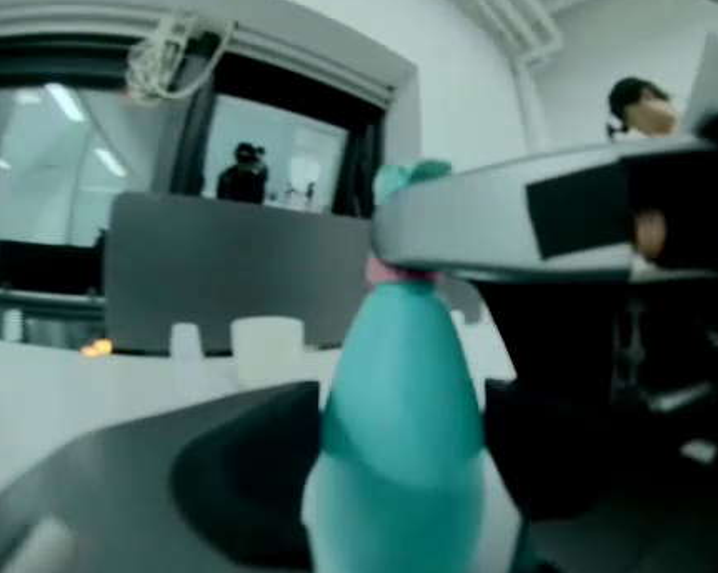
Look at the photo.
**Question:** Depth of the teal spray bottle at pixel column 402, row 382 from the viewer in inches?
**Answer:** approx. 3.7 inches

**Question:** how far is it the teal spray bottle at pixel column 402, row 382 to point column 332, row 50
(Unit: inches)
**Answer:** approx. 44.2 inches

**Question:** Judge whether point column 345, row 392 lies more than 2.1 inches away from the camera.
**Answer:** yes

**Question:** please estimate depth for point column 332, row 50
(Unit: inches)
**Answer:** approx. 28.3 inches

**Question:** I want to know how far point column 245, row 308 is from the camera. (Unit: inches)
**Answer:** approx. 15.5 inches

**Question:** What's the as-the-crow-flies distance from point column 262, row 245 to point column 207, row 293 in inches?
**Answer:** approx. 4.4 inches

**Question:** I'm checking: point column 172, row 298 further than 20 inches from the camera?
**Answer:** no

